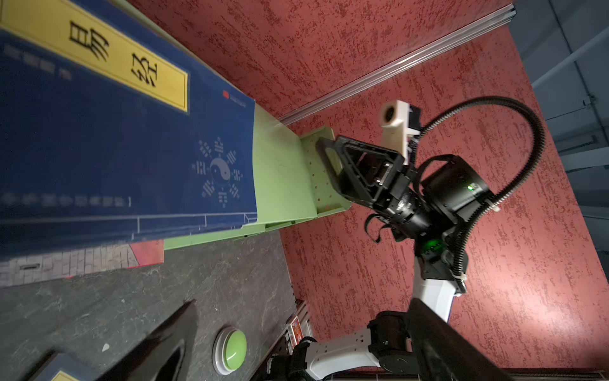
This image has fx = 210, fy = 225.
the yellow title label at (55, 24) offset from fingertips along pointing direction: 7 cm
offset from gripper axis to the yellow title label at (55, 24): 12 cm left, then 11 cm up
